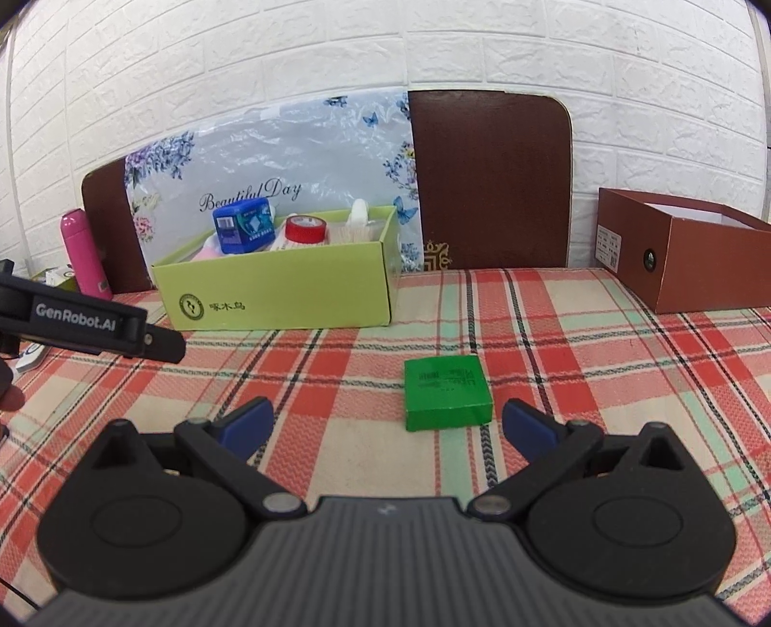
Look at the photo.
(1) Is the small flat green box seen at (446, 392)'s width bigger than 10 centimeters?
Solution: No.
(2) Range to the small flat green box seen at (446, 392)? I need it in centimetres. Digits only.
Solution: 24.6
(3) Could you estimate how far the brown open box seen at (684, 251) is from the camera? I need it in centimetres. Digits only.
Solution: 27.5
(4) Between the brown open box seen at (684, 251) and the small flat green box seen at (446, 392), what's the distance? I need it in centimetres. Digits only.
Solution: 29.8
